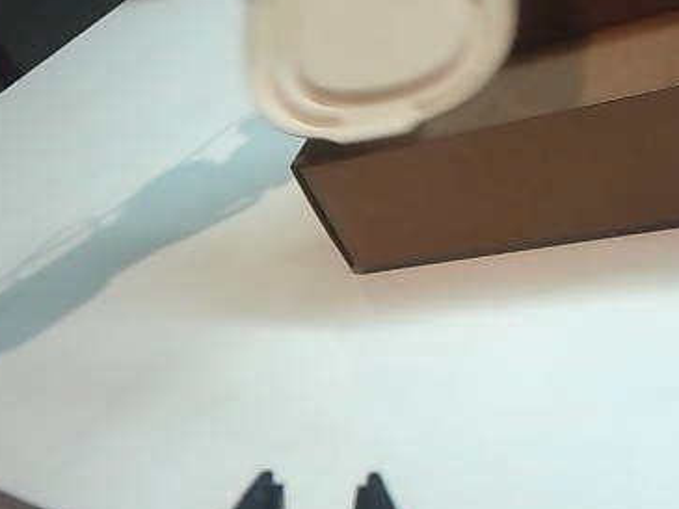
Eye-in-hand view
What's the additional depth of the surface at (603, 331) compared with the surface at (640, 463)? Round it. 2 in
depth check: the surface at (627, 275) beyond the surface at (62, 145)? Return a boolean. false
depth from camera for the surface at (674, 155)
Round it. 11 in
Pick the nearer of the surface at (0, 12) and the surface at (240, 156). the surface at (240, 156)
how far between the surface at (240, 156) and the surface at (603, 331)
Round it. 13 in
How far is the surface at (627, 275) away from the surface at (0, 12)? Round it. 109 in
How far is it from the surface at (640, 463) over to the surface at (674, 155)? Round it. 4 in
